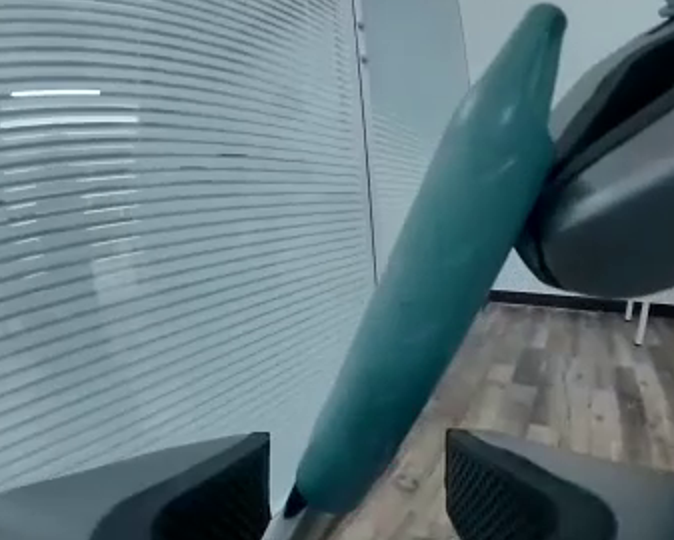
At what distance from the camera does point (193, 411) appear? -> 0.472m
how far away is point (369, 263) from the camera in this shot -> 0.853m
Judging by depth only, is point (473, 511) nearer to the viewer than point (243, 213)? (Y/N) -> Y
